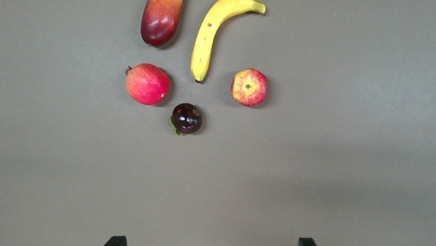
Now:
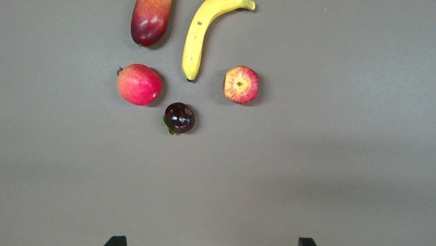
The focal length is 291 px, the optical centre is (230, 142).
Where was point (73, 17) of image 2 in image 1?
[83, 15]
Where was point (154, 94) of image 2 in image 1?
[162, 94]
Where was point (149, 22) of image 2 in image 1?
[160, 22]
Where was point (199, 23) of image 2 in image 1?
[209, 25]
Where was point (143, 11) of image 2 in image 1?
[154, 11]
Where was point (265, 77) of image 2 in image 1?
[274, 80]
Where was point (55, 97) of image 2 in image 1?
[62, 95]
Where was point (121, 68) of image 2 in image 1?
[130, 67]
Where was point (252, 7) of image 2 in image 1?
[262, 11]
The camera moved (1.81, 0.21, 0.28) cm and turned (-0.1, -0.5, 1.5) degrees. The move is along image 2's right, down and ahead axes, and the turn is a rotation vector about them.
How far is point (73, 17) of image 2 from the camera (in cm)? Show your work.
Match in image 1: (83, 15)
Lens distortion: small
Corrected for the turn = (83, 15) rotated by (0.1, 0.5, -1.5) degrees = (83, 19)
Shift in x = 83 − 73 = 10 px
Pixels from centre = 83 − 230 = -147 px
Depth = (focal length × move right − pixels from centre × move ahead) ÷ shift = (291 × 1.81 − (-147) × 0.28) ÷ 10 = (526.71 − (-41.16)) ÷ 10 = 567.87 ÷ 10 = 56.8 cm
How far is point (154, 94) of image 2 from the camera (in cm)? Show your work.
Match in image 1: (162, 94)
Lens distortion: small
Corrected for the turn = (162, 94) rotated by (0.1, 0.5, -1.5) degrees = (163, 95)
Shift in x = 163 − 154 = 9 px, too small to triangulate
Estimated depth ≈ 55.1 cm
